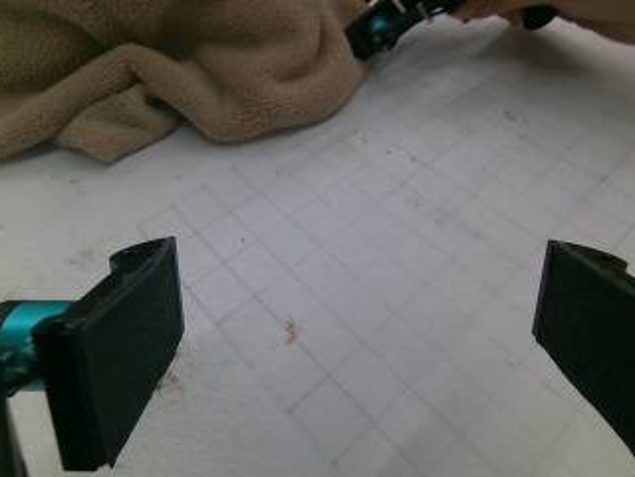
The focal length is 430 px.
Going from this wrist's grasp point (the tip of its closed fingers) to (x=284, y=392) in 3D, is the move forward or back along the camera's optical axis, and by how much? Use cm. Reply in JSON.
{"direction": "forward", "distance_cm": 5.0}

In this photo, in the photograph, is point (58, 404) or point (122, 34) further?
point (122, 34)

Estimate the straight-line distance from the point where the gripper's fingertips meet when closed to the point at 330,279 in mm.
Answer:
82

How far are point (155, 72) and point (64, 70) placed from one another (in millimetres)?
51

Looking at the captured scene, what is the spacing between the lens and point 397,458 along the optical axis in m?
0.150

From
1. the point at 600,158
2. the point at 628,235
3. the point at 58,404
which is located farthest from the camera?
the point at 600,158

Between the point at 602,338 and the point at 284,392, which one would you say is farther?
the point at 284,392

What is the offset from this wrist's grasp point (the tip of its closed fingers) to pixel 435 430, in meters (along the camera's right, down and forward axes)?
(0.033, 0.062, 0.042)

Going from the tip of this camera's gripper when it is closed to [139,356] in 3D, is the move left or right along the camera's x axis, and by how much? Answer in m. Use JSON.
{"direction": "left", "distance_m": 0.041}

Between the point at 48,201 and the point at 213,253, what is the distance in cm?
9.8

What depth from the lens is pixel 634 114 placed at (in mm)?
265

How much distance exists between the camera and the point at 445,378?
0.547 ft

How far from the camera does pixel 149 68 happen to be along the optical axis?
0.229m

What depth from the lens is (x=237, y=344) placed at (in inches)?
6.91

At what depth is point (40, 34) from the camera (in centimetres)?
22.0

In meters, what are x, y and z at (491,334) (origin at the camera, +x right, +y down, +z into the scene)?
(0.072, 0.040, 0.178)

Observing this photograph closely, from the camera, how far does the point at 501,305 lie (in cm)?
18.6

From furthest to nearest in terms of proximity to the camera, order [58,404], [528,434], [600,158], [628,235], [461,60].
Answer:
[461,60], [600,158], [628,235], [528,434], [58,404]

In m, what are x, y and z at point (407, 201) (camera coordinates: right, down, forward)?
(0.046, -0.019, 0.222)

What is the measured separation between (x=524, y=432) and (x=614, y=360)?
93 mm

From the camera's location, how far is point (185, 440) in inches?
6.04

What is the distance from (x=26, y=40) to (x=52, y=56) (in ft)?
0.042

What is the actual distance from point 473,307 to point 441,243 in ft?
0.114

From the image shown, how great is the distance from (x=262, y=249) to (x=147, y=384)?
12.6cm

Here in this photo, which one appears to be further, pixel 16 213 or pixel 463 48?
pixel 463 48

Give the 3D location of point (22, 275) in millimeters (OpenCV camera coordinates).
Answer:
(-136, 17, 197)

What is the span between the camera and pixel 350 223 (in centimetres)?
21.3
